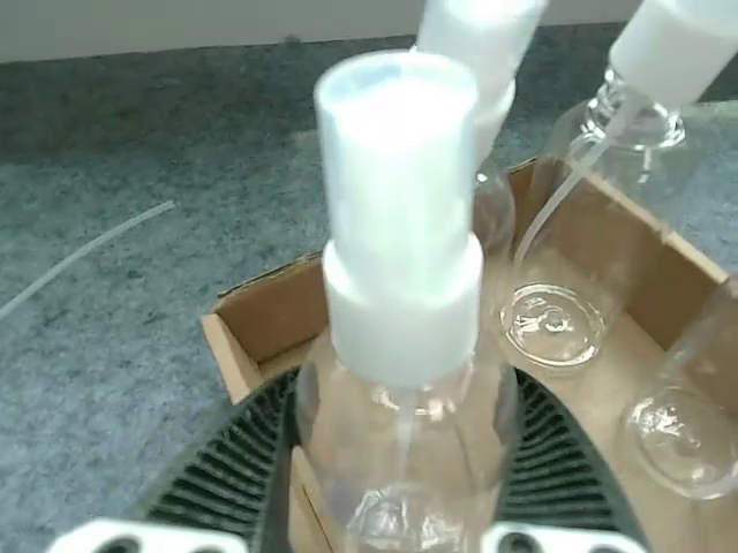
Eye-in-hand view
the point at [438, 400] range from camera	8.3 cm
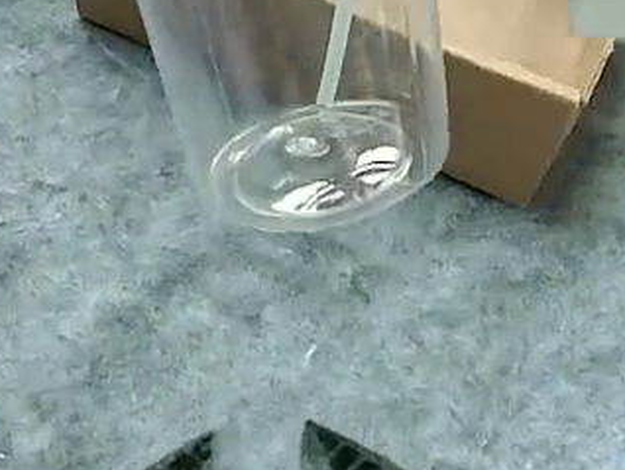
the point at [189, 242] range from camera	23.9 cm
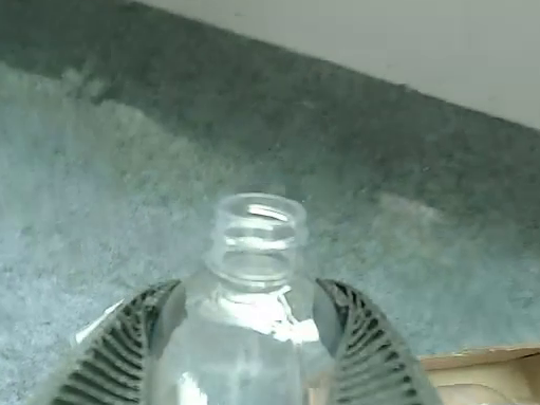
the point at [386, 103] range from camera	38.2 cm
